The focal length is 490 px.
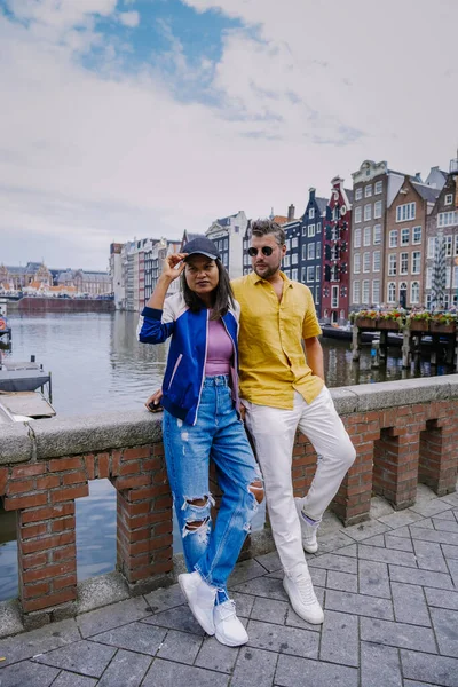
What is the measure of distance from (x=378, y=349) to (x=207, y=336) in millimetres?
31476

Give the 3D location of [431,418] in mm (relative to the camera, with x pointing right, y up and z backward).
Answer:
(1578, -586, -3857)

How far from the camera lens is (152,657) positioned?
7.12ft

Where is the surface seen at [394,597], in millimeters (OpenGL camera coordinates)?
(894, -1370, -2668)

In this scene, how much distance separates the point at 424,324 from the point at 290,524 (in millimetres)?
28112

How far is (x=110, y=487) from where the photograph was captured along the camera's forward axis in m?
10.3

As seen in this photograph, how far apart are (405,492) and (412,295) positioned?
44.7 m

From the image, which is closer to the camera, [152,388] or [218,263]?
[218,263]

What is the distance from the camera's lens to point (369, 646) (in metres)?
2.29

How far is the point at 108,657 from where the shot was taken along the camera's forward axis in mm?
2156

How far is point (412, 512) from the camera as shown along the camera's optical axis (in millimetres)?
3721

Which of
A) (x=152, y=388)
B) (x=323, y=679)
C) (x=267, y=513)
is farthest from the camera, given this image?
(x=152, y=388)

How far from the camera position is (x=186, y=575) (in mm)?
2404

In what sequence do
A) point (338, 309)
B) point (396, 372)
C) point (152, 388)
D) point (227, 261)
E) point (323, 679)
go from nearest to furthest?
point (323, 679), point (152, 388), point (396, 372), point (338, 309), point (227, 261)

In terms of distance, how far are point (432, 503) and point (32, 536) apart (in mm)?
2987

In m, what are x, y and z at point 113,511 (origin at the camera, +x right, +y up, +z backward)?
(-2.10, -3.06, -9.00)

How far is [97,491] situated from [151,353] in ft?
86.6

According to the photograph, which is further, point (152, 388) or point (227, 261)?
point (227, 261)

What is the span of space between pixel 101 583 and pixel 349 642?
52.1 inches

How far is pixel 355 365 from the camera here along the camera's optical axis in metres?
31.3

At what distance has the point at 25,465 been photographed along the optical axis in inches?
90.3

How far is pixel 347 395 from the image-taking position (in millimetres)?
3383

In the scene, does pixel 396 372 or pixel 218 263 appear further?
pixel 396 372
